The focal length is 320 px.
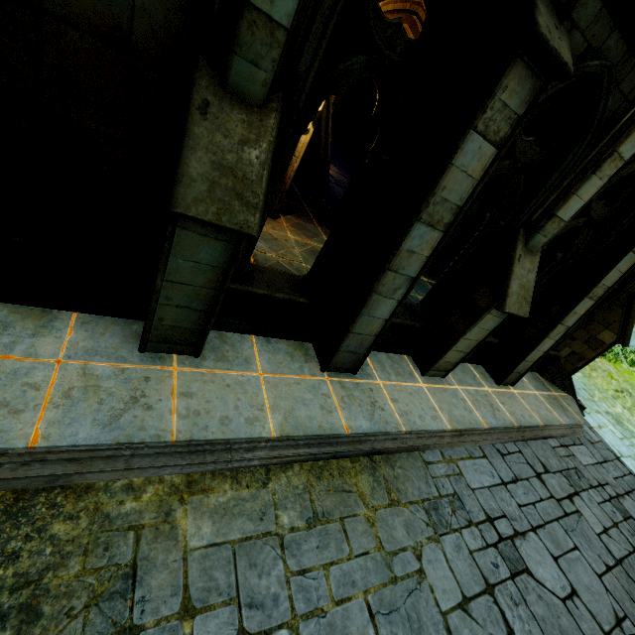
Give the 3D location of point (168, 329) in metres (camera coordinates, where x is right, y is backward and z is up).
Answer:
(-1.75, -3.73, -0.15)

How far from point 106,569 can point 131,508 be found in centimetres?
45

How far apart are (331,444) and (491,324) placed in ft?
12.2

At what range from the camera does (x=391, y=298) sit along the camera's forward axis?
4.62 m

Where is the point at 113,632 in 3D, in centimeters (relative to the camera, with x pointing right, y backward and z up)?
(-151, -234, -233)

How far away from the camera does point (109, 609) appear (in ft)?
7.91

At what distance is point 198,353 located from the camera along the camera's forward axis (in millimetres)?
4102

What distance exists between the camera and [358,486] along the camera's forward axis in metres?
4.20

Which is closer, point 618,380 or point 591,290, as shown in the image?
point 591,290

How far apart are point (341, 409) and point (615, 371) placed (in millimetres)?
15067

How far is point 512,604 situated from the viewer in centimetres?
397

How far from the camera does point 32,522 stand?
2.56m

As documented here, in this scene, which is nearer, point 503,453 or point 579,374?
point 503,453

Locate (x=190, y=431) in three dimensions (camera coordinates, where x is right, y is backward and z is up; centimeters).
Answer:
(-136, -340, -122)

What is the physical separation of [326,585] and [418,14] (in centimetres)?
874

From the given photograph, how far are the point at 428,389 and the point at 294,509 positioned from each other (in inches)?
141

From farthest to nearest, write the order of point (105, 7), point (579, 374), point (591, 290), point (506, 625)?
1. point (579, 374)
2. point (591, 290)
3. point (506, 625)
4. point (105, 7)

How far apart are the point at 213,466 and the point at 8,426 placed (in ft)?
6.03

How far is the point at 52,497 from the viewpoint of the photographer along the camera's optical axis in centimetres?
272

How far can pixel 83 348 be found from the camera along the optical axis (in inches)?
139

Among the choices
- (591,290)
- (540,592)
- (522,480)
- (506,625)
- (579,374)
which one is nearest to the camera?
(506,625)

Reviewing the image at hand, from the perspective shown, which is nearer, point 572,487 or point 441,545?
point 441,545

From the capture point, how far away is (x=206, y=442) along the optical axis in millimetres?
3449
